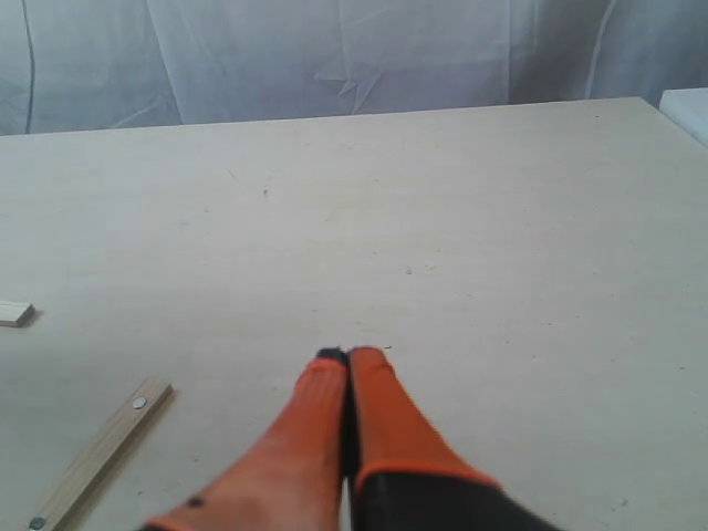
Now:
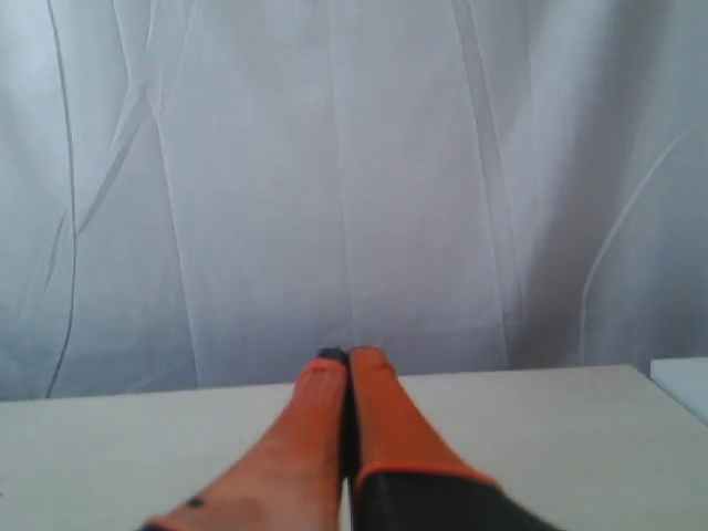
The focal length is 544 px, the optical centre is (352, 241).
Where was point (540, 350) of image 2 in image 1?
[545, 85]
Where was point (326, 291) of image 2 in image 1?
[314, 17]
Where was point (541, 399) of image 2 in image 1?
[541, 131]
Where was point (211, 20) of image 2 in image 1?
out of view
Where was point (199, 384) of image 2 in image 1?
[183, 123]
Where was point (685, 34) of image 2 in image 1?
out of view
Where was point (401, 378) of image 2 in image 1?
[395, 115]
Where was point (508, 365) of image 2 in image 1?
[509, 102]
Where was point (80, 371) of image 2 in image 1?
[54, 108]
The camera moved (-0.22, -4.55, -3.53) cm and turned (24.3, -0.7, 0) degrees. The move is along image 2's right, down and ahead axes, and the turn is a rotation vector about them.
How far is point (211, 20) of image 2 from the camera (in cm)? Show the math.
Match in image 1: out of view, so can't triangulate
Depth ≈ 71.2 cm
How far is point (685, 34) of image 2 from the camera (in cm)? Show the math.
Match in image 1: out of view, so can't triangulate
Depth ≈ 70.1 cm
